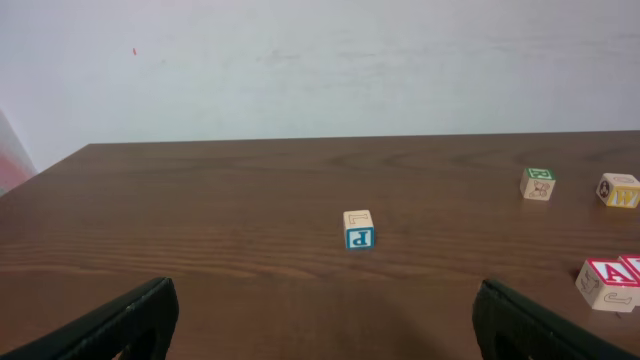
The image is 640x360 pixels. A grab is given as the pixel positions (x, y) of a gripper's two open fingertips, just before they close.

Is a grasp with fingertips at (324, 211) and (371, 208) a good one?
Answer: No

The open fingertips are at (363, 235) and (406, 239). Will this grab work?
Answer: No

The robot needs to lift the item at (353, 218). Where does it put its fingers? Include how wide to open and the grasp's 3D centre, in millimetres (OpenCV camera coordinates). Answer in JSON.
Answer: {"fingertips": [[335, 237], [380, 234]], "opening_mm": 50, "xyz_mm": [40, 62, 364]}

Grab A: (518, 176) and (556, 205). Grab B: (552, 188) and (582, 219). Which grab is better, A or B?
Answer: A

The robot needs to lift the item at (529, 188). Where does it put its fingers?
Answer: [[512, 187], [557, 193]]

